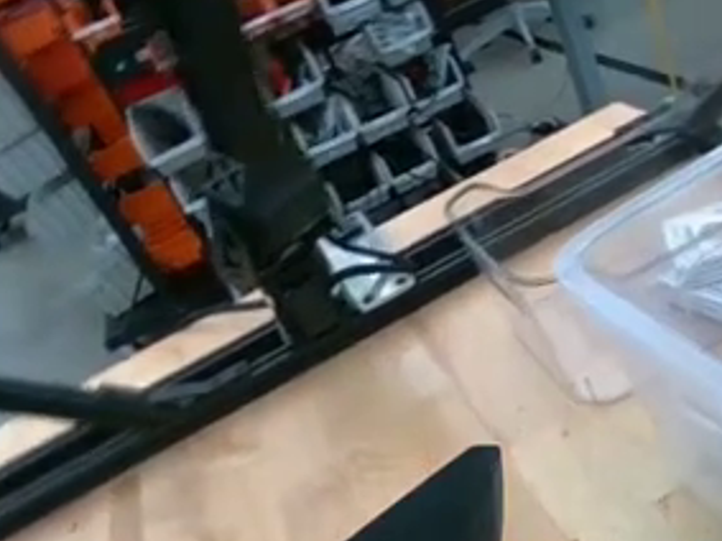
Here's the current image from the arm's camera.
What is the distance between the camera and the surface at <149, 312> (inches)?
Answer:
113.7 inches
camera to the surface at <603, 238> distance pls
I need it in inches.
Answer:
15.0 inches
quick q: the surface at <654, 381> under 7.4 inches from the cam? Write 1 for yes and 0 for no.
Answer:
0
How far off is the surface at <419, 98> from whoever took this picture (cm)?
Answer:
230.9 centimetres
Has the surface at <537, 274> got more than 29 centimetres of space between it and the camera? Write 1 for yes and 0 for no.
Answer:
1
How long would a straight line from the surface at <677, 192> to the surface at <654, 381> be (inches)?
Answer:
4.2 inches
